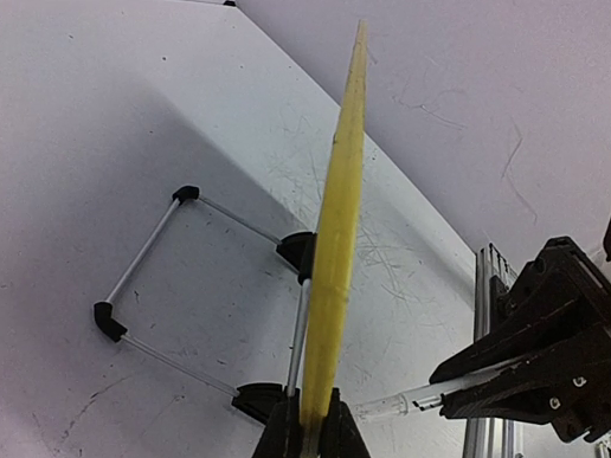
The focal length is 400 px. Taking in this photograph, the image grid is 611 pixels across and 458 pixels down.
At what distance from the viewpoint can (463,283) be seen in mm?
622

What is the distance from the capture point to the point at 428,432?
345mm

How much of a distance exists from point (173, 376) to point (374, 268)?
291mm

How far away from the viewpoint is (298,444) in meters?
0.078

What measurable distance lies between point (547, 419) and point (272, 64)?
2.128 feet

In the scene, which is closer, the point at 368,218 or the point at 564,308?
the point at 564,308

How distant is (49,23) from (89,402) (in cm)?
37.8

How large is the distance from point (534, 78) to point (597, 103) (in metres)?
0.133

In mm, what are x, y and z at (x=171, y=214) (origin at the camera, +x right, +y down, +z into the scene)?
(-107, -11, 308)

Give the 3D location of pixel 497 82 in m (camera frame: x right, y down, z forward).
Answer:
(0.353, -0.266, 0.646)

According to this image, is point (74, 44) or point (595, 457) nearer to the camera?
point (74, 44)

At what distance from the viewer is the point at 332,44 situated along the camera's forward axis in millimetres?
736

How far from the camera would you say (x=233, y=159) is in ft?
1.352

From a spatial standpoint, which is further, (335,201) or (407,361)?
(407,361)

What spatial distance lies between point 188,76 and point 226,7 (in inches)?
13.84

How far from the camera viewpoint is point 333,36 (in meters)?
0.728

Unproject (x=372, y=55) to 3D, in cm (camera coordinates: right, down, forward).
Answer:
(12.8, -33.2, 71.5)

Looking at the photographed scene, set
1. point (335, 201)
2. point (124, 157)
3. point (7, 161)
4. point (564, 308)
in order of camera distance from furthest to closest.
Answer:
point (124, 157) → point (7, 161) → point (564, 308) → point (335, 201)

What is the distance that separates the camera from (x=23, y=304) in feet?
0.617

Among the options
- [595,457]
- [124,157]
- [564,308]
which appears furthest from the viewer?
[595,457]

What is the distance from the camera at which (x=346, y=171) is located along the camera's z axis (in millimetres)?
72

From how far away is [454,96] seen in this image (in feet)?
2.253
